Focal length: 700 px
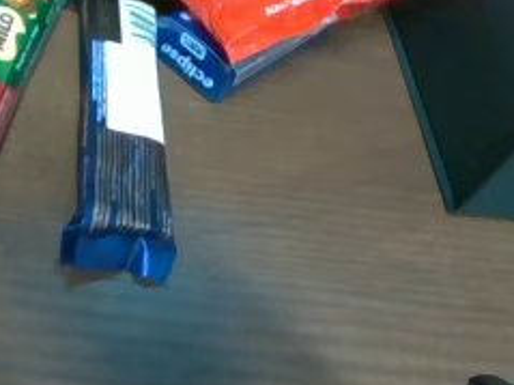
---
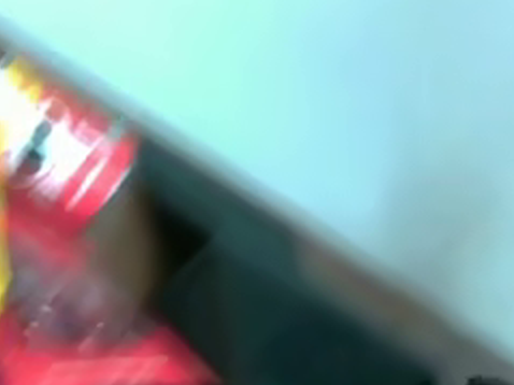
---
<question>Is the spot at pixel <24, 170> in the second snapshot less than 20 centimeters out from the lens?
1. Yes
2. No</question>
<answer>2</answer>
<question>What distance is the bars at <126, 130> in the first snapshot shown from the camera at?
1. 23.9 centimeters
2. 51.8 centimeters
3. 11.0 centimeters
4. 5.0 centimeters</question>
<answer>1</answer>
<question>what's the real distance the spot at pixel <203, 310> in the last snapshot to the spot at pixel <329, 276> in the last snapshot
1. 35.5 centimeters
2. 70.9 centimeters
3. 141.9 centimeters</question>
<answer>1</answer>
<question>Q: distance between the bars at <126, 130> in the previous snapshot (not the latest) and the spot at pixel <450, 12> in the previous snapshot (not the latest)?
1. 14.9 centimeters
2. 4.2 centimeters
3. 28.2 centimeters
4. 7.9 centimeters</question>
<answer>1</answer>
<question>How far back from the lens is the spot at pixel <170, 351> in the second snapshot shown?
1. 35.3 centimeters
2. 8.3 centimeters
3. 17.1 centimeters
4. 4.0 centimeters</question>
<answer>1</answer>
